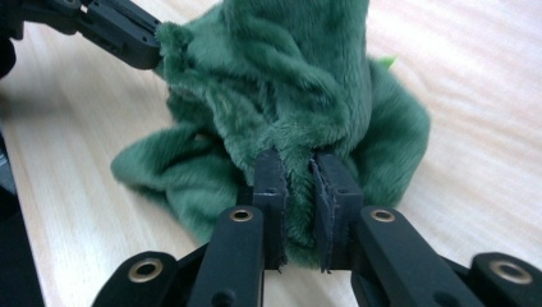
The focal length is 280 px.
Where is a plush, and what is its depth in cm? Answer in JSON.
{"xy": [279, 86], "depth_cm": 10.4}
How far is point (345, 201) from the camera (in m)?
0.071
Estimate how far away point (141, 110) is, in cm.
20.8
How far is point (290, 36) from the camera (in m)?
0.105
